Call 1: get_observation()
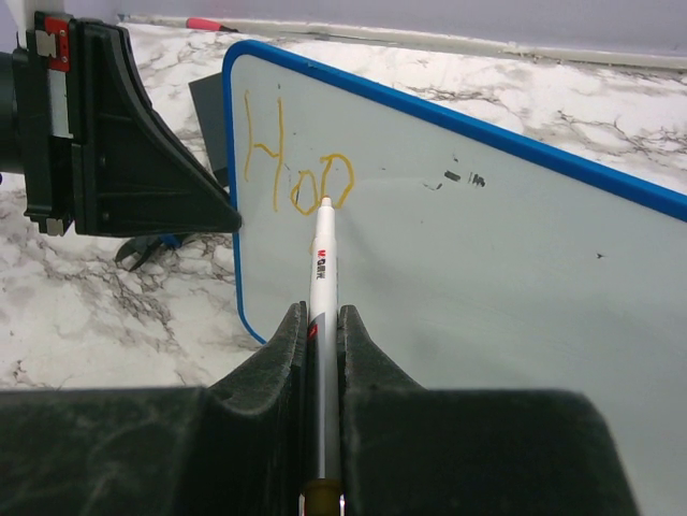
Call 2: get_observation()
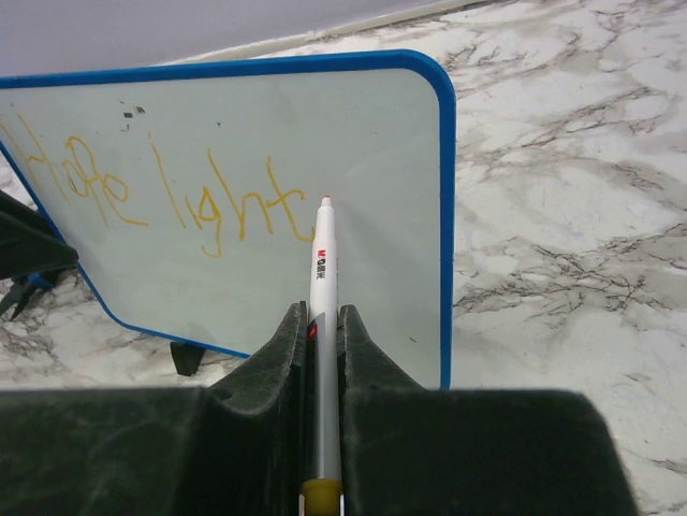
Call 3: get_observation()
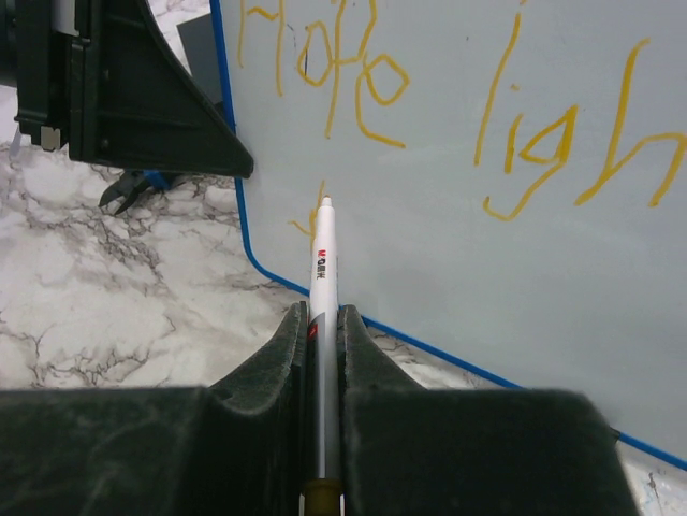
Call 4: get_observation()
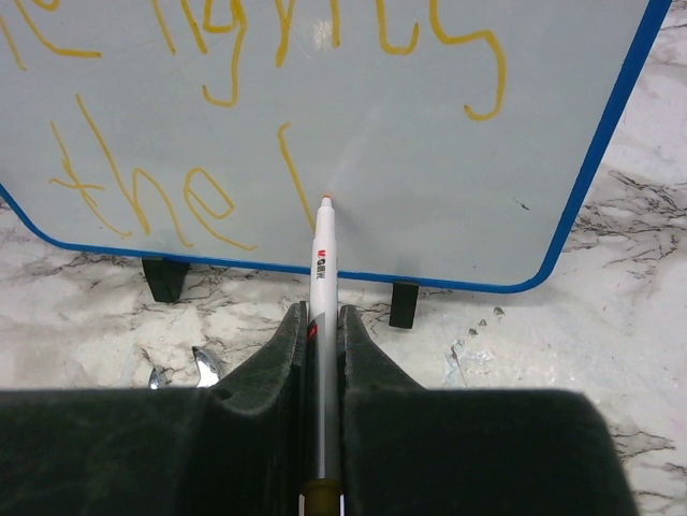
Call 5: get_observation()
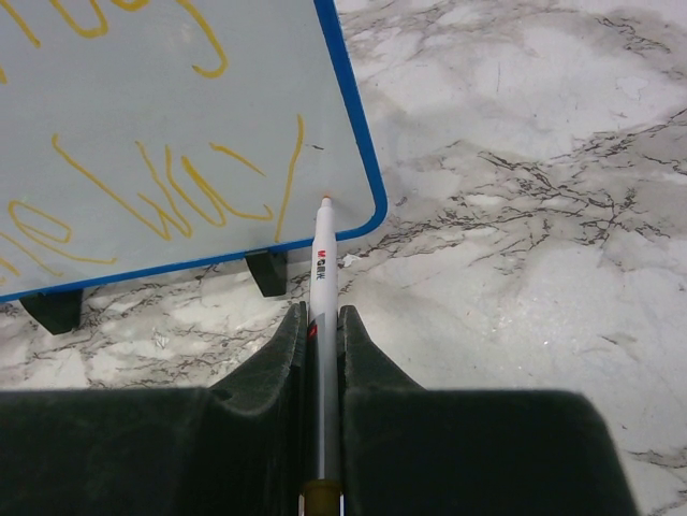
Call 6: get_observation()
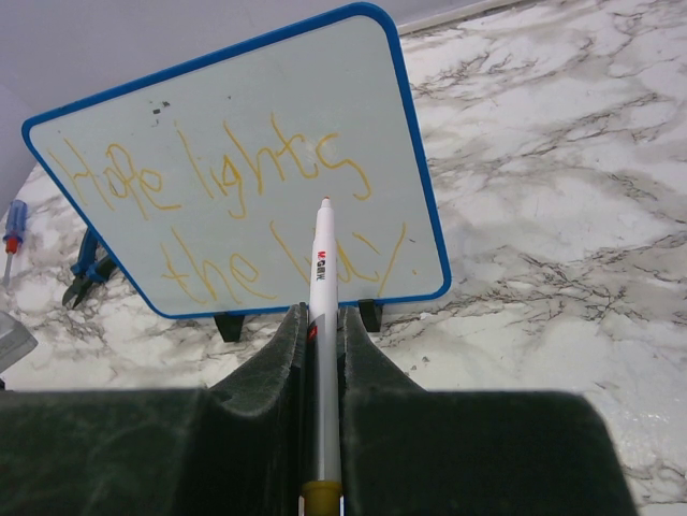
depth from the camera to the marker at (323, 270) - 15 centimetres
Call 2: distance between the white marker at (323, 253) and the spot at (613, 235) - 27 centimetres
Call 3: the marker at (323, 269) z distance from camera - 15 centimetres
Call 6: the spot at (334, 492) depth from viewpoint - 8 centimetres
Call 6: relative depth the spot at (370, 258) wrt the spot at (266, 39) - 8 centimetres
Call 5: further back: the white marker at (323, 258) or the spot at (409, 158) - the spot at (409, 158)
